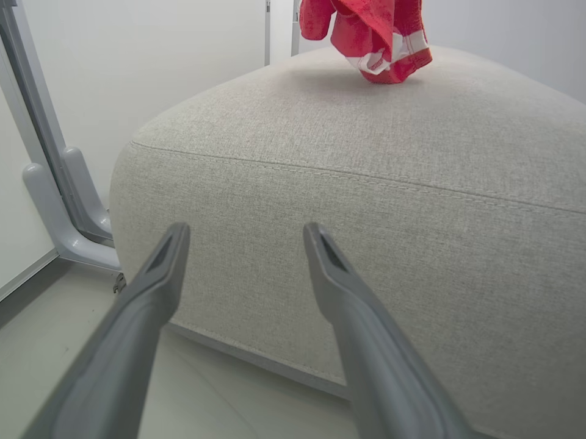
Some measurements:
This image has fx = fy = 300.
is the spot at pixel (182, 331) closer than 20 in to the camera Answer: Yep
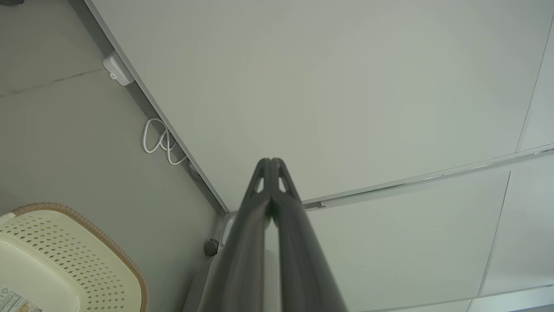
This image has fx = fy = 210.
is the spot at pixel (396, 86) closer than 60 in to the camera Answer: Yep
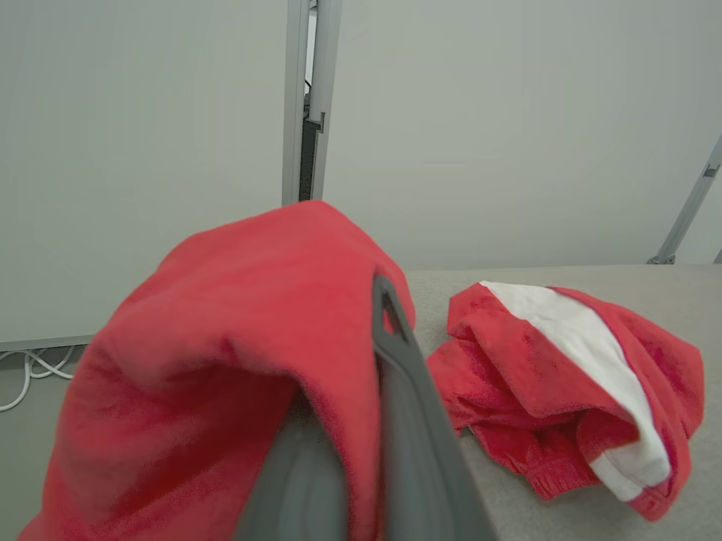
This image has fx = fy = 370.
is the spot at pixel (520, 222) closer than 40 in to the camera Answer: Yep
